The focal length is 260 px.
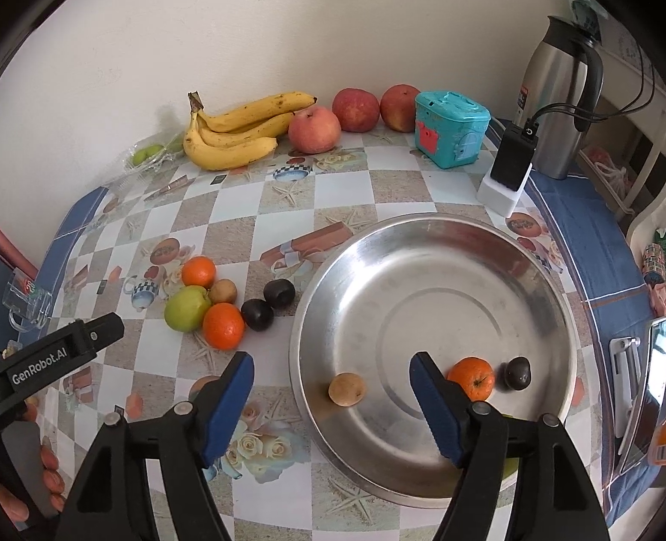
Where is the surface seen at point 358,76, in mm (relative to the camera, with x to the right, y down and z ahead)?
(44, -331, 357)

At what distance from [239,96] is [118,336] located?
17.14 inches

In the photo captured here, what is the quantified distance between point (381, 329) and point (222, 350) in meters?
0.14

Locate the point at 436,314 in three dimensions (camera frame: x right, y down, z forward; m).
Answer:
(0.087, 0.036, 0.206)

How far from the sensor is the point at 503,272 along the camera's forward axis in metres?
0.21

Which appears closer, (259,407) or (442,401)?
(442,401)

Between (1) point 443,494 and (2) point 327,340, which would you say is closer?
(1) point 443,494

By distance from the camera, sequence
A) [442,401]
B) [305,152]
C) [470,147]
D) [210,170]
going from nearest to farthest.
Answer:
[442,401], [470,147], [305,152], [210,170]

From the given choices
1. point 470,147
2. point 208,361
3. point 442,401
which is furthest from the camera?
point 470,147

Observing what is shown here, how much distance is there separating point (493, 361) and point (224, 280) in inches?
9.62

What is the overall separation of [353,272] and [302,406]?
113mm

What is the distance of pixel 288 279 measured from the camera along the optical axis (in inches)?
8.71

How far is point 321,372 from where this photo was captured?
18.0cm

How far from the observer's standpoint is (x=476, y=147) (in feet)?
0.91

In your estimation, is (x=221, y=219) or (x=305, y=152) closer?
(x=221, y=219)

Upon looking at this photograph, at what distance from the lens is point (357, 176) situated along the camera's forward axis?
30.1cm

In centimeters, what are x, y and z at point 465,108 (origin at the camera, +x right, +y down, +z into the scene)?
(15.2, -19.0, 23.5)

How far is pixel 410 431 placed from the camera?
0.16 m

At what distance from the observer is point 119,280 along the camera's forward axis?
0.902 ft

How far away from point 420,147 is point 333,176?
0.426 feet

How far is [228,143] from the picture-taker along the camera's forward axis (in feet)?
1.15

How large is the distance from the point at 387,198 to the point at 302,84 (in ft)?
0.92

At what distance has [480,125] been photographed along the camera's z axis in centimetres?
24.2
